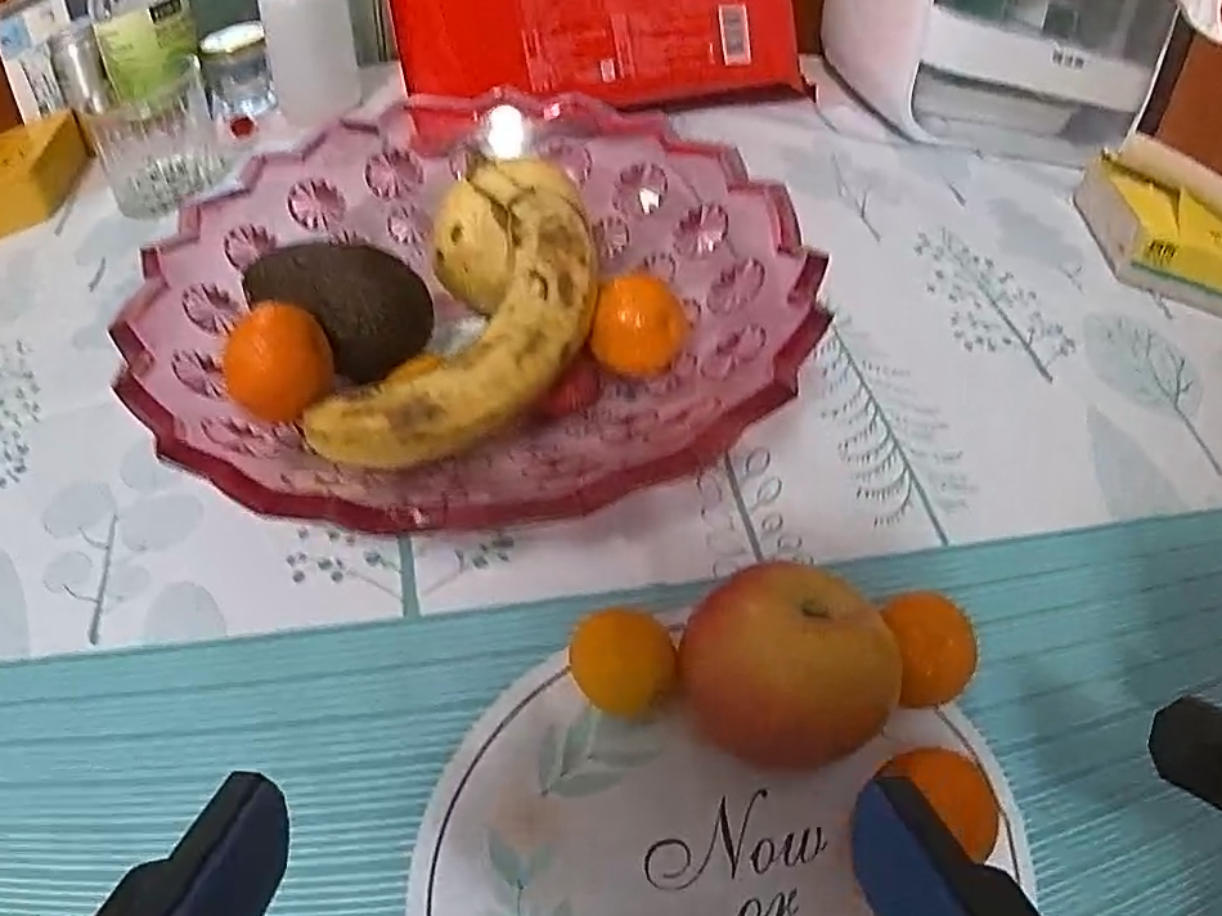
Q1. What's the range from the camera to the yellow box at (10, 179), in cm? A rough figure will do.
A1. 40

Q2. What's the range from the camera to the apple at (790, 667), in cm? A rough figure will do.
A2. 20

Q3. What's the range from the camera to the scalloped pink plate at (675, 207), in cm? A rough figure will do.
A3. 33

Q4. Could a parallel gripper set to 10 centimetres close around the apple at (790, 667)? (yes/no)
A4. Yes.

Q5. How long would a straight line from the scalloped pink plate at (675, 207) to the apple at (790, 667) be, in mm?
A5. 234

